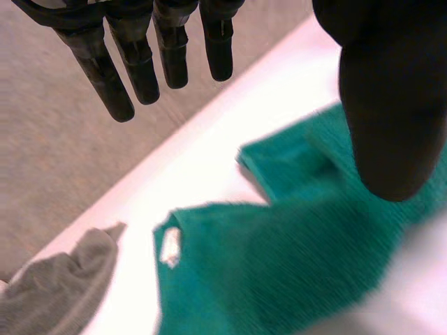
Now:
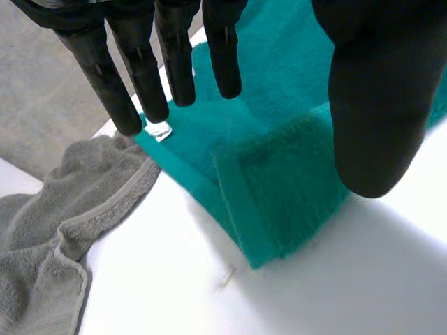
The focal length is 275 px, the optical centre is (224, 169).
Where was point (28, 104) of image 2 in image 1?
[2, 206]
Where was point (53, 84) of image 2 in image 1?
[28, 188]
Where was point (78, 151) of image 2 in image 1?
[35, 270]
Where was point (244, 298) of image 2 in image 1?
out of view
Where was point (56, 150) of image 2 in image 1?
[22, 247]
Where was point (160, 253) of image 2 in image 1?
out of view
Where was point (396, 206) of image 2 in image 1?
out of view
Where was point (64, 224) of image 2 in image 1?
out of view
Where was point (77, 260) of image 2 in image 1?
out of view
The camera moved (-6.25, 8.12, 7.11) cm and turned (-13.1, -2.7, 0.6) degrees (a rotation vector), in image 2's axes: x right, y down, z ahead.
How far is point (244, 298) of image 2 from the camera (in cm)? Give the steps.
In image 1: out of view, so can't triangulate
Estimated depth ≈ 15.6 cm
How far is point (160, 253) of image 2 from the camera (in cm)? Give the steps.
In image 1: out of view, so can't triangulate
Estimated depth ≈ 22.5 cm
